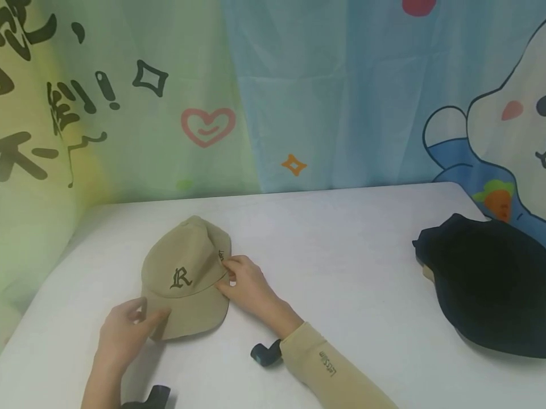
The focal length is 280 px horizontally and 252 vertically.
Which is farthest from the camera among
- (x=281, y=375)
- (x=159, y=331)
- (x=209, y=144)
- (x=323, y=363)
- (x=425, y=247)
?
(x=209, y=144)

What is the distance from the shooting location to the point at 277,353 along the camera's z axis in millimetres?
445

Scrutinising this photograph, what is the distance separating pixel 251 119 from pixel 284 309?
16.51 inches

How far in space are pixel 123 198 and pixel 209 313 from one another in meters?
0.43

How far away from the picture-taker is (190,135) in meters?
0.63

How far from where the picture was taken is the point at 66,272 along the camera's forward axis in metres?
0.61

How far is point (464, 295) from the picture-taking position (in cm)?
49.4

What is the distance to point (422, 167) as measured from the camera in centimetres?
72.4

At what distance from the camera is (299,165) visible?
2.219 ft

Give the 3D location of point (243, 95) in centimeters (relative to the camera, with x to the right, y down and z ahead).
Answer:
(-5.9, -24.2, 55.8)

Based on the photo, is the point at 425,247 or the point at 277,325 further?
the point at 425,247

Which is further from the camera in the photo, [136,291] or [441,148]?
[441,148]

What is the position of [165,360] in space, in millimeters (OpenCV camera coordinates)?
(-181, 293, 472)

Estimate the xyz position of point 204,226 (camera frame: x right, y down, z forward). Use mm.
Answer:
(-143, 51, 587)

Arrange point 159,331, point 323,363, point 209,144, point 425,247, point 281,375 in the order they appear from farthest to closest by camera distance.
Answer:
point 209,144 > point 425,247 > point 159,331 > point 281,375 > point 323,363

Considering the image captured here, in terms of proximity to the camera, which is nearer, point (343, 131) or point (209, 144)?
point (343, 131)

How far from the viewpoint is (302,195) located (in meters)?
0.74

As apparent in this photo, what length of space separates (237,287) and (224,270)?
3.44 inches

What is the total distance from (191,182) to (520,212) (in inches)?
29.39

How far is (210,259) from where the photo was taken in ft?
1.83

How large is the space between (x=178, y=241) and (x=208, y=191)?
0.24 meters

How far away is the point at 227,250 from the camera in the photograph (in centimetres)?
61.5

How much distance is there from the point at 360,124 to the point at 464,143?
0.26 m
